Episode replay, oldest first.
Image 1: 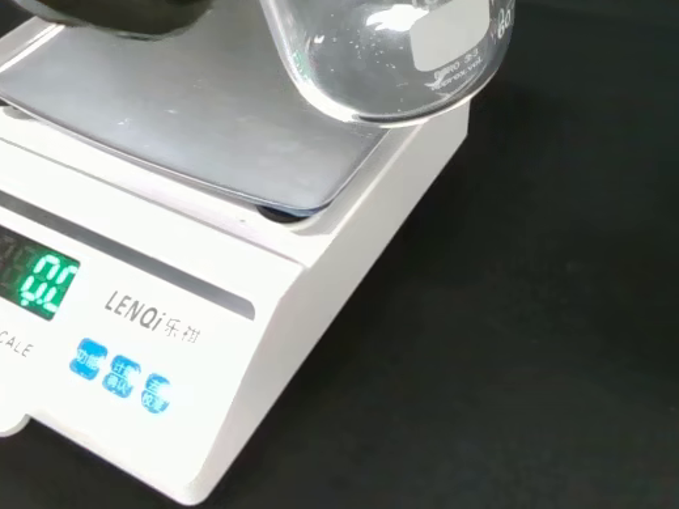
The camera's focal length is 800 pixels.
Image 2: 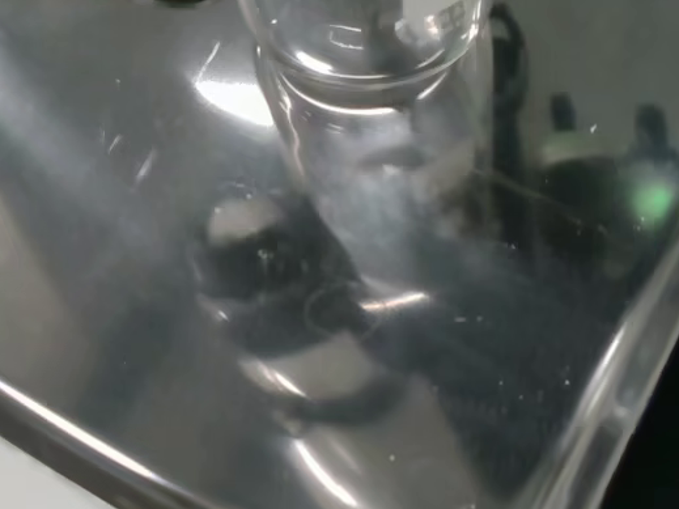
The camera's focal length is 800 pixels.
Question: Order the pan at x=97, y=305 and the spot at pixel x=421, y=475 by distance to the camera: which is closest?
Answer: The spot at pixel x=421, y=475 is nearer the lens.

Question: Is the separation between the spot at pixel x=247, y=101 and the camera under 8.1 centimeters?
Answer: no

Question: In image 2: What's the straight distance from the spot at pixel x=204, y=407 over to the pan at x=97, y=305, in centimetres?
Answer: I'd say 2.8 centimeters.

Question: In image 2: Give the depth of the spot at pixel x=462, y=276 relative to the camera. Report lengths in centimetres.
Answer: Around 13.3 centimeters.

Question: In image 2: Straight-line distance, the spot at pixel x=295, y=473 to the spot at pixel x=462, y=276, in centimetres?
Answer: Best guess: 4.2 centimeters.

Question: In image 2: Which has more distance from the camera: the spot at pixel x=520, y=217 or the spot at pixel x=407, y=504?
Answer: It would be the spot at pixel x=520, y=217.

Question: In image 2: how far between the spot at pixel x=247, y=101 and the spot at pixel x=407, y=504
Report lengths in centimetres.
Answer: About 8.3 centimeters.

